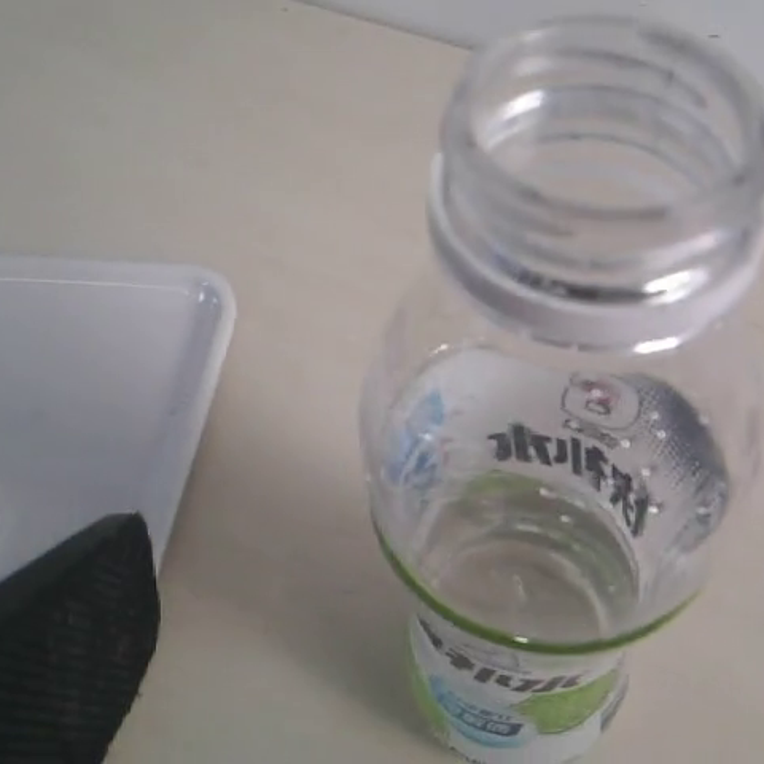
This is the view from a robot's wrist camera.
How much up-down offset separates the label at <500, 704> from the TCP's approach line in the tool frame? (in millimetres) Down: 75 millimetres.
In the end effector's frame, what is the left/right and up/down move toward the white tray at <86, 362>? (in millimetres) Left: 166 millimetres, then down: 54 millimetres.
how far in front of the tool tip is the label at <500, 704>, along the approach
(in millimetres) 50 millimetres.
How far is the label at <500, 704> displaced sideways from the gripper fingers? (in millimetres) Right: 9 millimetres.
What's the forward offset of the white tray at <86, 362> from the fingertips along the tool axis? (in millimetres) 230 millimetres.
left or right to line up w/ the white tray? Left.
